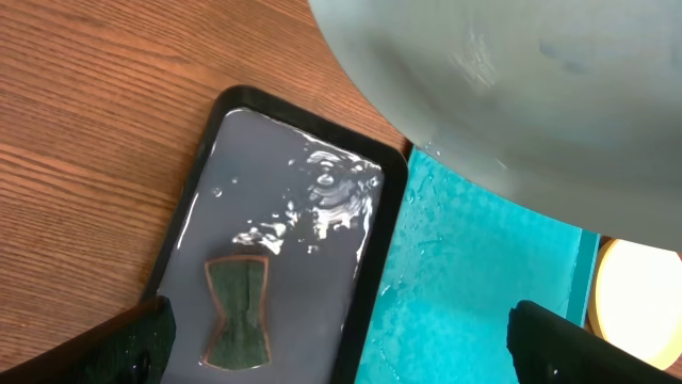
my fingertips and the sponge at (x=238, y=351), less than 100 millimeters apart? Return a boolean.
false
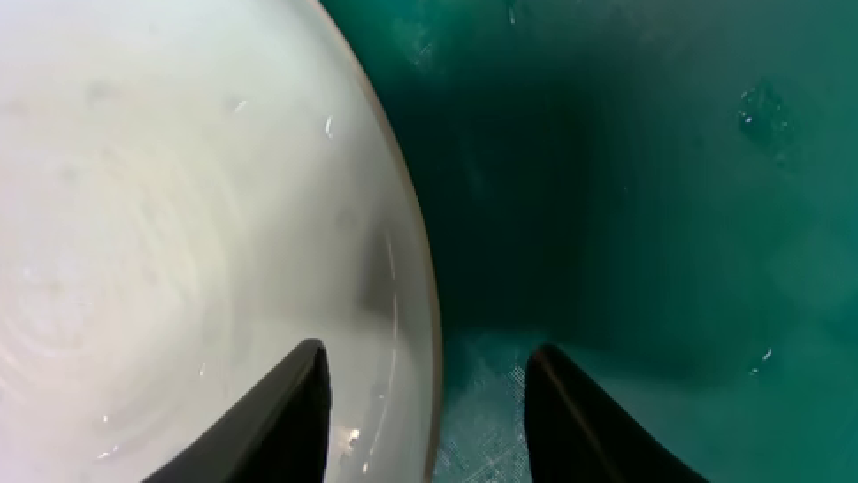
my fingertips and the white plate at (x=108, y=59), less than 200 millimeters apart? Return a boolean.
true
